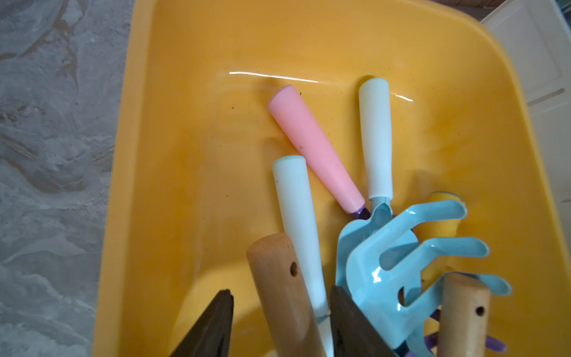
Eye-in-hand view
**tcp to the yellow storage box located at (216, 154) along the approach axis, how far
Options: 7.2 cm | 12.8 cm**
7.2 cm

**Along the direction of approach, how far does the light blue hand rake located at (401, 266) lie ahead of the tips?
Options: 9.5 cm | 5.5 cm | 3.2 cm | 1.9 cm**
3.2 cm

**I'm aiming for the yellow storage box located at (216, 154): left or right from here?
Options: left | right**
left

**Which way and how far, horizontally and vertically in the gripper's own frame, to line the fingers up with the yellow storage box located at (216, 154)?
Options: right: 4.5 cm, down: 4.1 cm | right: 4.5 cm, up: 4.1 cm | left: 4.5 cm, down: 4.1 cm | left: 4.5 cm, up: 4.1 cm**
left: 4.5 cm, up: 4.1 cm

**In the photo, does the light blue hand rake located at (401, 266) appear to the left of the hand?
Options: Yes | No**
No

